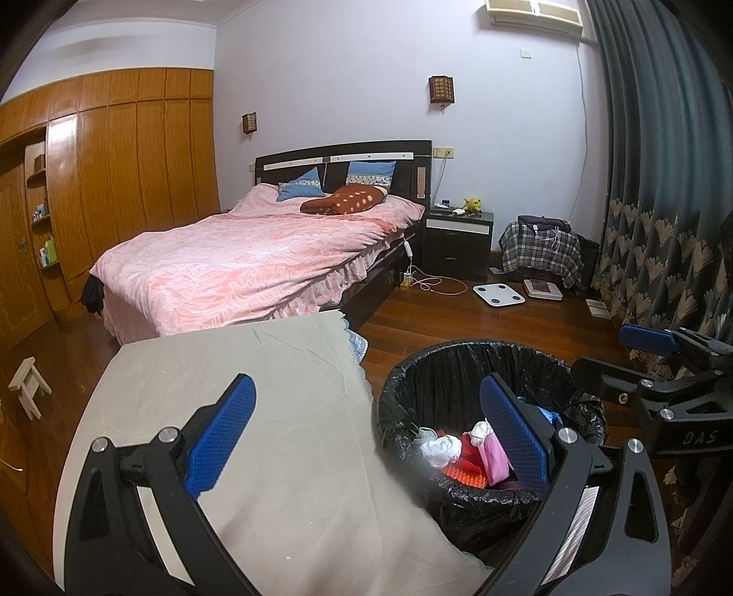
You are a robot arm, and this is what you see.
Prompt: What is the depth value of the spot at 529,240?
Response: I'd estimate 176.4 centimetres.

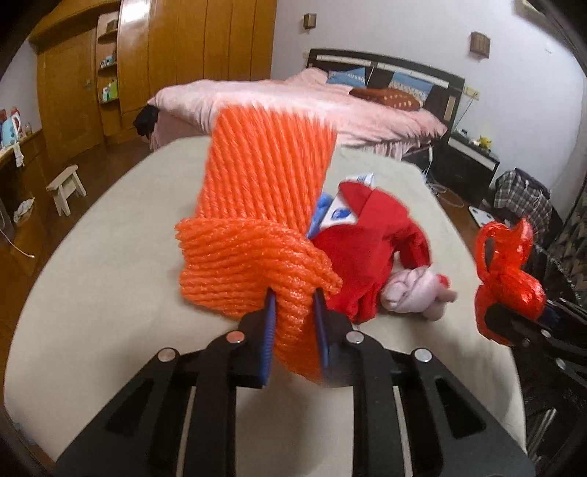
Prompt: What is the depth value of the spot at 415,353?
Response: I'd estimate 6.2 centimetres.

